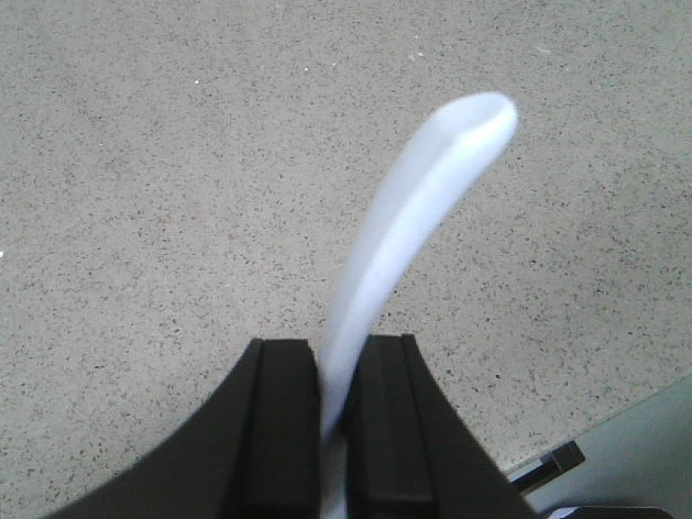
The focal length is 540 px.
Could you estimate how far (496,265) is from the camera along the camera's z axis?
36.2cm

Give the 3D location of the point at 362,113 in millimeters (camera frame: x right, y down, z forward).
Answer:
(13, -112, 414)

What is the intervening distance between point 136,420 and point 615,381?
281mm

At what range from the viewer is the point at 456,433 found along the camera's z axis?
0.275 ft

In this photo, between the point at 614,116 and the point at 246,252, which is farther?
the point at 614,116

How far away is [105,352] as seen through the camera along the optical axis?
0.334 meters

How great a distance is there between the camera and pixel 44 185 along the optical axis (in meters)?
0.385

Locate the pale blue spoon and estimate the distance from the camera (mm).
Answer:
[416,228], 89 mm

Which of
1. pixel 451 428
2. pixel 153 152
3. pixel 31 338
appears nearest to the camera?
pixel 451 428

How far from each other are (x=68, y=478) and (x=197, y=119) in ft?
0.837

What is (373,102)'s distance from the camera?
419 millimetres

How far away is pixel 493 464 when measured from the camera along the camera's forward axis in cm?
7.8

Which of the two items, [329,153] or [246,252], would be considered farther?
[329,153]

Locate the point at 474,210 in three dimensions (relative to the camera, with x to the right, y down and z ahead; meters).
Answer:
(0.089, -0.034, 0.379)

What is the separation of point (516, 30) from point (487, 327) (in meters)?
0.262

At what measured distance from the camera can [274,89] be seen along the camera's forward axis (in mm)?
424

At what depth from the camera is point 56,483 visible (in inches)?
11.94

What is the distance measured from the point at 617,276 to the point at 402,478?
1.082 ft
